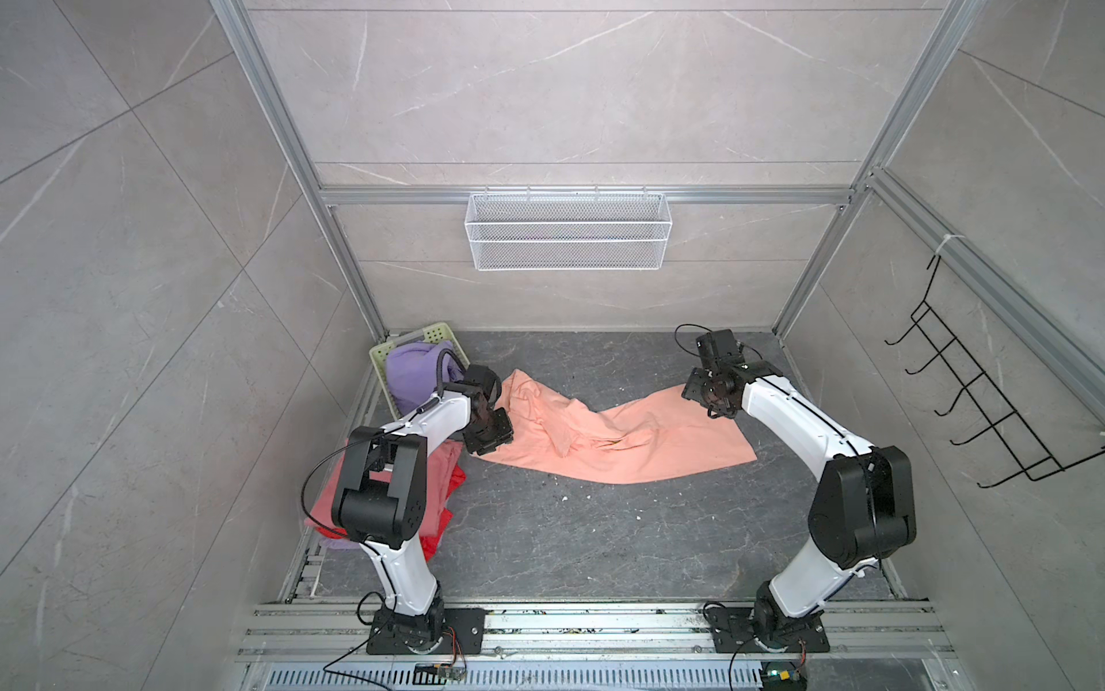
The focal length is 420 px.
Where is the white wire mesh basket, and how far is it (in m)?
(507, 236), 0.953 m
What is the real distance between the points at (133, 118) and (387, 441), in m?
0.543
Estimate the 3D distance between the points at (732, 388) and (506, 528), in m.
0.532
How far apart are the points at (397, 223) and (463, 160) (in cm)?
23.5
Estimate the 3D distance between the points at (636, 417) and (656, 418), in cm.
4.9
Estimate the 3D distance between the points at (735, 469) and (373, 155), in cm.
104.5
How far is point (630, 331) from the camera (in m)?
1.230
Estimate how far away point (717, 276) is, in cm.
111.6
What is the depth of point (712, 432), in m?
1.019
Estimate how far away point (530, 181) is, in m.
0.925
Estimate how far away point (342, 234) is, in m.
1.010
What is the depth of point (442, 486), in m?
0.870
